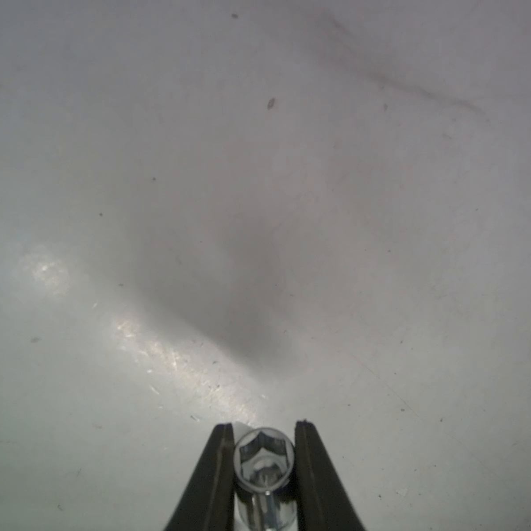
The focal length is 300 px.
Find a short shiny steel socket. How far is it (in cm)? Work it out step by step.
Position in the image: (253, 480)
Edge pixels: (235, 480), (291, 478)
Size in pixels = √((291 − 235)² + (480 − 478)²) = 56 px
Actual size ≈ 1.5 cm
Distance from the camera = focal length × actual size / size in pixels = 300 × 1.5 / 56 = 8.0 cm
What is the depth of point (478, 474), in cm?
18.4
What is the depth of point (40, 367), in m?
0.10
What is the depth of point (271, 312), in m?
0.12
